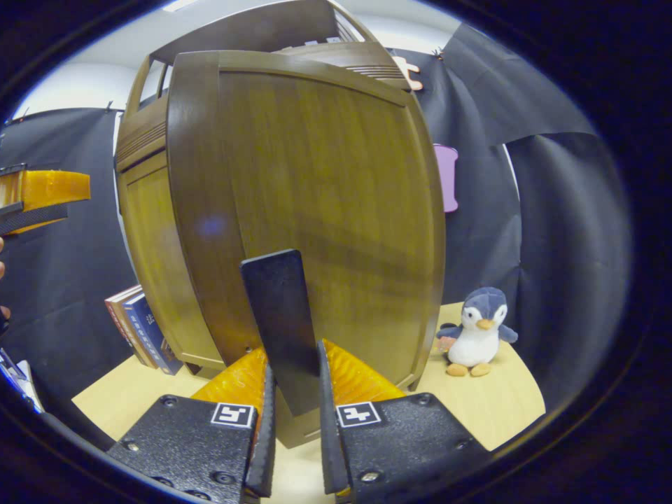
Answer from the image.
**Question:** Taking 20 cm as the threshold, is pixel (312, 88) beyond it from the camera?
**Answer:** No.

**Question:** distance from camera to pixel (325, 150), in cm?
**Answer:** Pixel (325, 150) sits about 11.5 cm away.

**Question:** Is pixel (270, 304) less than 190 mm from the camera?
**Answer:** Yes.

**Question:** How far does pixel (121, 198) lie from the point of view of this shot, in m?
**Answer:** Estimated at 0.158 m.

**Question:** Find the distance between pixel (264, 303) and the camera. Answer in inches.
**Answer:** The depth is 3.5 in.

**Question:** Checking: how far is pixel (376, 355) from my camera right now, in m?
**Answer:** Close to 0.170 m.

